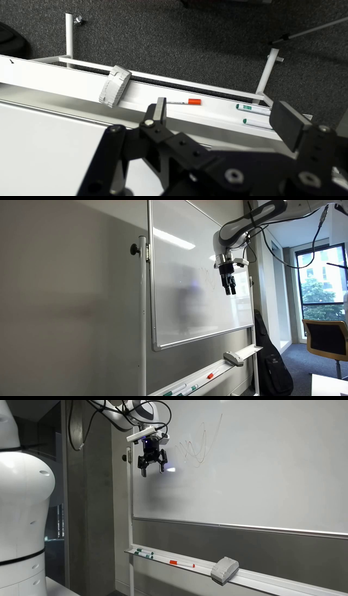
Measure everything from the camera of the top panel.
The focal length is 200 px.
### Along its longest axis, how long is the eraser at (114,85)?
1: 6 centimeters
2: 13 centimeters
2

### How far does the camera sit from the eraser at (114,85)?
1: 41 centimeters
2: 58 centimeters
2

### need width of the eraser at (114,85)
1: 4 centimeters
2: 6 centimeters
2

